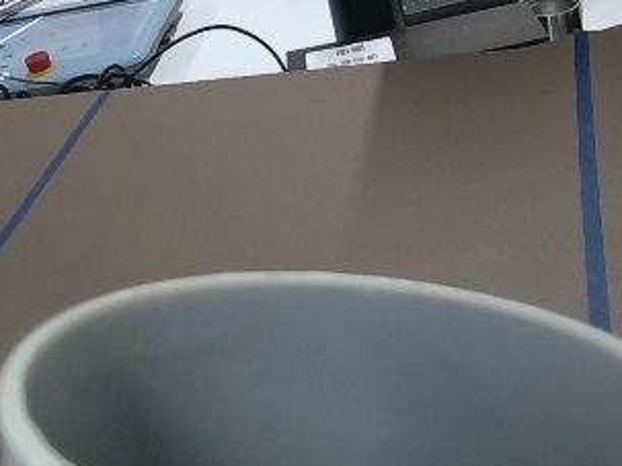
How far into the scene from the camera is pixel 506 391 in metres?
0.144

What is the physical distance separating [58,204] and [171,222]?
0.106m

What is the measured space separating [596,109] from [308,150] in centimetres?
19.6

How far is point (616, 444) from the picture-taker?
136 mm

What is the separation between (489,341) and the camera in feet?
0.474

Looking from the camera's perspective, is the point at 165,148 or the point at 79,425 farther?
the point at 165,148

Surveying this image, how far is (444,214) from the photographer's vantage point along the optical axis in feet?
1.943

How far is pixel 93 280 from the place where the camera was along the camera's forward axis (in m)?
0.611

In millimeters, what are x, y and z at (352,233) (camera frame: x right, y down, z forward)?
(25, 0, 596)

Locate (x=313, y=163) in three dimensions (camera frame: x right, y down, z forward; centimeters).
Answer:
(0.1, -4.9, 67.0)

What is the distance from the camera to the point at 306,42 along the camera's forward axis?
106.7 cm

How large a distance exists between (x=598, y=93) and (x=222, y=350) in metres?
0.565

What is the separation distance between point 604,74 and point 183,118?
0.321 metres

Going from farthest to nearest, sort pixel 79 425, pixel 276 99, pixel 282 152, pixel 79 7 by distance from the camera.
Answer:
pixel 79 7
pixel 276 99
pixel 282 152
pixel 79 425

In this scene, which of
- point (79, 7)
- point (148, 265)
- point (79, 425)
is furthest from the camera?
point (79, 7)

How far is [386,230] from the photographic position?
59.1 cm

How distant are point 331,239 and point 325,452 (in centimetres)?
44.1

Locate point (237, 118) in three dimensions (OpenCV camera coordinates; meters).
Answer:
(-0.058, -0.091, 0.745)

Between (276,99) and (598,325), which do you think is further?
(276,99)

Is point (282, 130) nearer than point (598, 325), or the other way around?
point (598, 325)

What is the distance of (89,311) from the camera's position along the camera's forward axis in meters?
0.141

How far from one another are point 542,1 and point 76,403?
835 mm

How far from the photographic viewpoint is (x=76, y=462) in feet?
0.433
